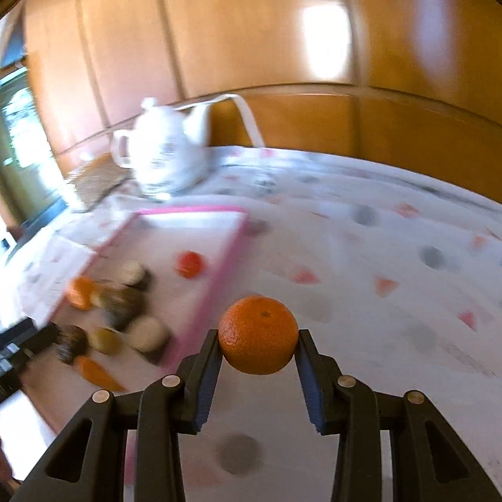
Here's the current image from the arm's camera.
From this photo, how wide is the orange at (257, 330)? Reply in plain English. 3.6 centimetres or so.
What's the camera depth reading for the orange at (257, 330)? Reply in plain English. Approximately 10.0 centimetres.
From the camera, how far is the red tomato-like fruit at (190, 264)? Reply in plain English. I'd estimate 23.2 centimetres.
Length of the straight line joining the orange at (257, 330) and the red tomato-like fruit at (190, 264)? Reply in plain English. 15.1 centimetres
